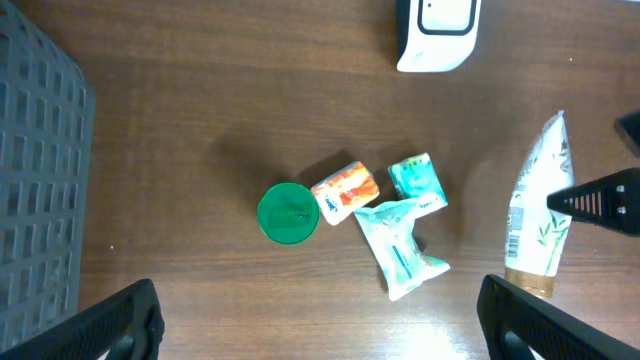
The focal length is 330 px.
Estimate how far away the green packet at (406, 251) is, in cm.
40.8
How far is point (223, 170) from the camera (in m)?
0.415
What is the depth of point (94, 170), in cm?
39.3
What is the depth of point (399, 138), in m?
0.448
